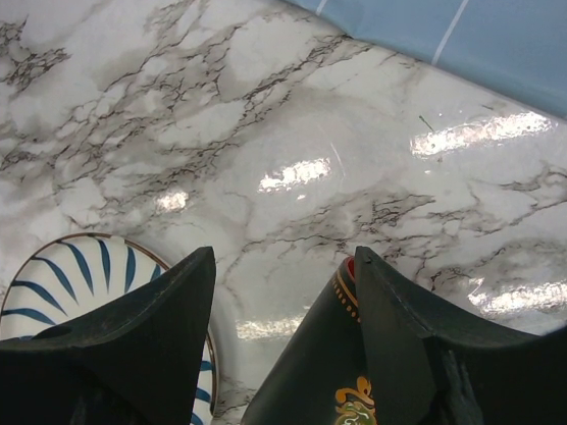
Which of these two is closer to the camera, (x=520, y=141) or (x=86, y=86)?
(x=520, y=141)

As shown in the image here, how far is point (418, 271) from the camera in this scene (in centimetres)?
25.6

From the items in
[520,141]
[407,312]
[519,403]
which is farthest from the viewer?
[520,141]

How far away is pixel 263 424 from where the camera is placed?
0.632 ft

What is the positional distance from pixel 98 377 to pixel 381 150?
0.741ft

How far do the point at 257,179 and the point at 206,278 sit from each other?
15.8 cm

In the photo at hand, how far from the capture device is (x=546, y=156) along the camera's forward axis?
9.04 inches

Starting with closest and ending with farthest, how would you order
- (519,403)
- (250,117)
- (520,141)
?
1. (519,403)
2. (520,141)
3. (250,117)

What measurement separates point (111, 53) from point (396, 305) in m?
0.32

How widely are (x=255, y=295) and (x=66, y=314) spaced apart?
163 millimetres

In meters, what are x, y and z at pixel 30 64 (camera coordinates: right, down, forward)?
(-0.216, -0.126, 0.345)

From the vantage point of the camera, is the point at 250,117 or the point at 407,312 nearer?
the point at 407,312

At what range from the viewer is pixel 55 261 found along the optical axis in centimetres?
33.0

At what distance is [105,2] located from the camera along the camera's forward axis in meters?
0.32

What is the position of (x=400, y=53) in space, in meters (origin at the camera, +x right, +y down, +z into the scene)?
(0.075, -0.102, 0.250)

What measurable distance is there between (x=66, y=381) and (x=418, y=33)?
256mm

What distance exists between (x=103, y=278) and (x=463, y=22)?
0.31 m

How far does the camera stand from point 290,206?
28.0cm

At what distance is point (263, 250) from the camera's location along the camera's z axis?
28.8 centimetres

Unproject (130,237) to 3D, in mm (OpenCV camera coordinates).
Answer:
(-122, 20, 322)

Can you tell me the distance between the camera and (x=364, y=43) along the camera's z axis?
0.26 m

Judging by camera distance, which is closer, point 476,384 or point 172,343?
point 476,384

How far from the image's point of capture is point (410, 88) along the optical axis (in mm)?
251
